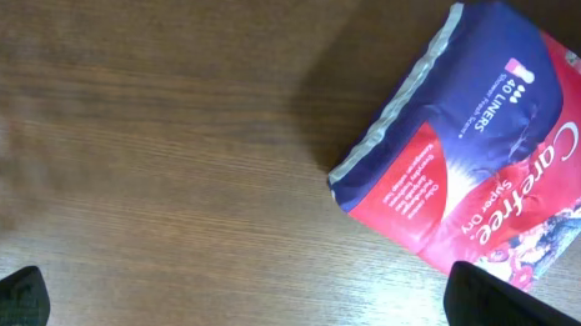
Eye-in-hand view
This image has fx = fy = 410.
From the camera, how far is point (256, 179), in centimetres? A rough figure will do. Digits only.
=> 27
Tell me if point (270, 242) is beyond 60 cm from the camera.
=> no
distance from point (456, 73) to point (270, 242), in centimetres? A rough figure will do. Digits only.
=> 16
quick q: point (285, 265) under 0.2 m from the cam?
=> no
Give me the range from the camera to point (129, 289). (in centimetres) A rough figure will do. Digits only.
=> 28
